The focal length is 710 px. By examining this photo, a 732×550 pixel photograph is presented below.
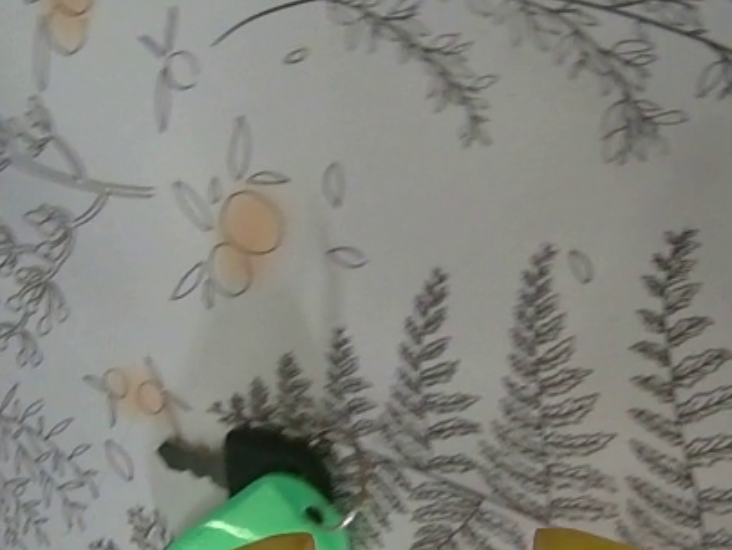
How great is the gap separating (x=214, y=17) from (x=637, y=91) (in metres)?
0.07

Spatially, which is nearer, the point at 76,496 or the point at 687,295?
the point at 687,295

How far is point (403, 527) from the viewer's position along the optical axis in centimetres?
12.3

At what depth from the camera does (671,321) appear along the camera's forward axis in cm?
9.9

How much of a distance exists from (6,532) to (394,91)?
0.14 metres

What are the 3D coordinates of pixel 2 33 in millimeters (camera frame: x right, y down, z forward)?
(-73, -48, 147)

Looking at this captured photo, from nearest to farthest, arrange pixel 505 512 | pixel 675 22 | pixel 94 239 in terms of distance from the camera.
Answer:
1. pixel 675 22
2. pixel 505 512
3. pixel 94 239

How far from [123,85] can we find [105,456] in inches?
2.98

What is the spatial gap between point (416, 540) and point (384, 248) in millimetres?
51

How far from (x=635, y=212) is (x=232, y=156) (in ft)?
0.23

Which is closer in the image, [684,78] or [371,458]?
[684,78]

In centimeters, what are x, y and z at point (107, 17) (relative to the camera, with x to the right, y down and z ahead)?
(-4.8, -4.8, 13.6)

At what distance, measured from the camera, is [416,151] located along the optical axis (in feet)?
0.37

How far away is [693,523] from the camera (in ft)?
0.33

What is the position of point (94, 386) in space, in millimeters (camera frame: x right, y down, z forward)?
(-56, 23, 150)

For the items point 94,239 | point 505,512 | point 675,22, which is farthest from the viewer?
point 94,239

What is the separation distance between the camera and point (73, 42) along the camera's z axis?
0.459 ft

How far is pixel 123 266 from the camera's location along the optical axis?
14.2 cm

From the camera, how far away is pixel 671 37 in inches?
3.74

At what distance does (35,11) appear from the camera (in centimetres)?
14.3

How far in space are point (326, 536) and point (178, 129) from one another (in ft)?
0.26

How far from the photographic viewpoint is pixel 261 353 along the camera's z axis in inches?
5.16

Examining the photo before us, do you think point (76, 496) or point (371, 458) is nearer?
point (371, 458)
